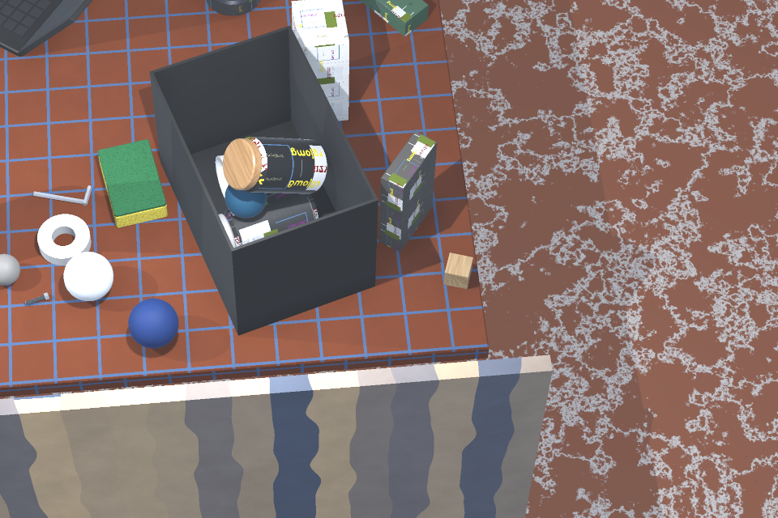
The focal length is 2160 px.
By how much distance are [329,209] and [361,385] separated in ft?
2.15

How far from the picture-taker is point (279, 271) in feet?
9.18

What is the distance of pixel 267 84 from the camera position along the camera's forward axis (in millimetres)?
2973

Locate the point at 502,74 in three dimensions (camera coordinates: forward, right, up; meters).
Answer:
(3.940, 0.207, 0.338)

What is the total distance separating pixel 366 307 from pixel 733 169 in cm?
114.9

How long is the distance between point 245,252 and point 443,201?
1.295 ft

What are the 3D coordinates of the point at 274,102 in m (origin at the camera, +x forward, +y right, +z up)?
(3.016, -0.160, 0.219)

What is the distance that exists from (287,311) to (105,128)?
1.328 feet

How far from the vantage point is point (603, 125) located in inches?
152.99

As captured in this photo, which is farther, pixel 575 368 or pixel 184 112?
pixel 575 368

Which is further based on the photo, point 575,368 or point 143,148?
point 575,368

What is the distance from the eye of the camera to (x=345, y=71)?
9.757 ft

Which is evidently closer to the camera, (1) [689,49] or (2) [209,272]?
(2) [209,272]

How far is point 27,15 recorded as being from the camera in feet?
10.31

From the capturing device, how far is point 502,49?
3.97m

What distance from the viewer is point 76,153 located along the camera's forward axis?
303.7 cm

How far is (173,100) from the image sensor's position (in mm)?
2913
